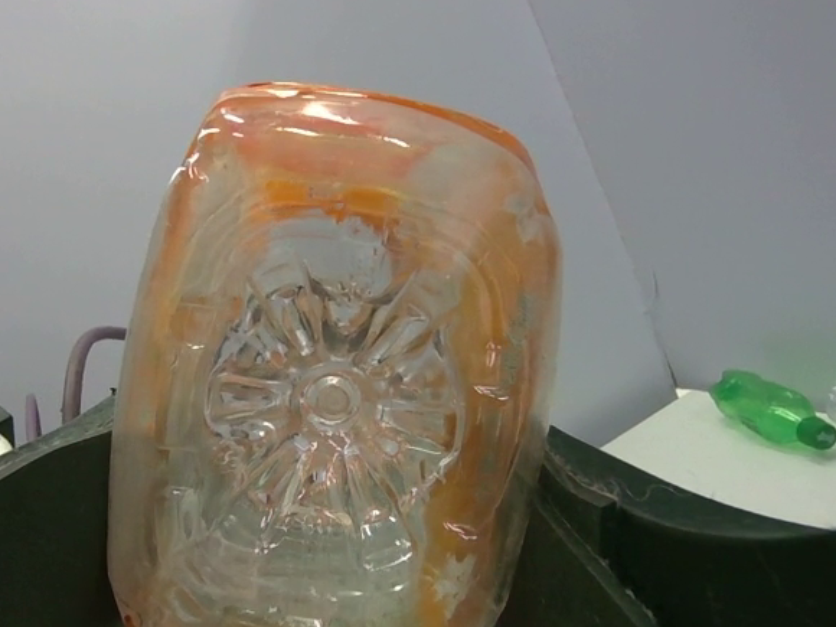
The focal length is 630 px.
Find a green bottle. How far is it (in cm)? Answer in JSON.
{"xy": [774, 411], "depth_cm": 68.3}
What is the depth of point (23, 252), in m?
0.68
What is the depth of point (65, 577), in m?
0.09
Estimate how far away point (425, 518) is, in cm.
9.1
